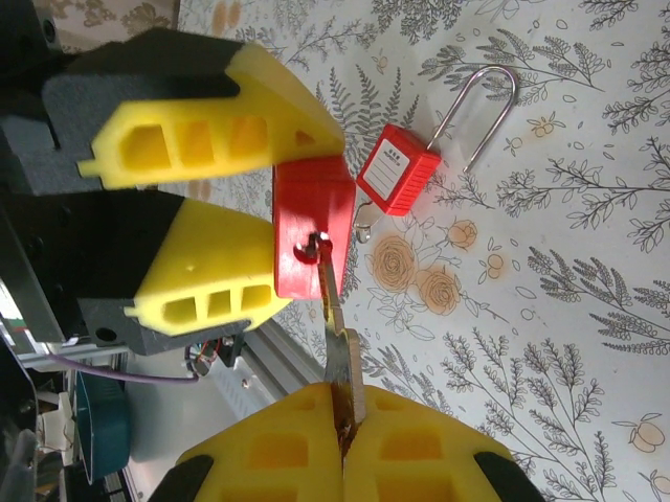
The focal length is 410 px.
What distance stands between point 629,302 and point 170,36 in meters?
0.203

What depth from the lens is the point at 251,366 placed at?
17.05 inches

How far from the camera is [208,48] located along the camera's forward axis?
104 millimetres

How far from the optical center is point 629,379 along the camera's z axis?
17.8 centimetres

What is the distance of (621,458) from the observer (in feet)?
0.594

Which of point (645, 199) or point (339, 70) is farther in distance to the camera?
point (339, 70)

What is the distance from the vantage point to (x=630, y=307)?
0.177 metres

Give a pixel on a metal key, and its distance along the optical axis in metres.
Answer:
(340, 335), 0.085 metres

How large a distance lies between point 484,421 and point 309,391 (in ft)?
0.603

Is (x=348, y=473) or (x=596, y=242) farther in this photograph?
(x=596, y=242)

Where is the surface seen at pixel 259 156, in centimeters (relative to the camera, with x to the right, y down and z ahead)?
(-2.0, -2.4, 10.5)

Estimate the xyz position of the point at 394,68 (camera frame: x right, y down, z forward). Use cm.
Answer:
(3.8, -12.4, 27.7)

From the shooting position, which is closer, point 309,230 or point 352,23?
point 309,230

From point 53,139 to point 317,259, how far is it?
66 millimetres

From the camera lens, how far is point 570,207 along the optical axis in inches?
7.69

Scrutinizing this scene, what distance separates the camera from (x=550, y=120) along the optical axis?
0.201 m

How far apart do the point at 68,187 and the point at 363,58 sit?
0.841 feet

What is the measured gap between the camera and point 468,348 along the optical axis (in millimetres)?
238
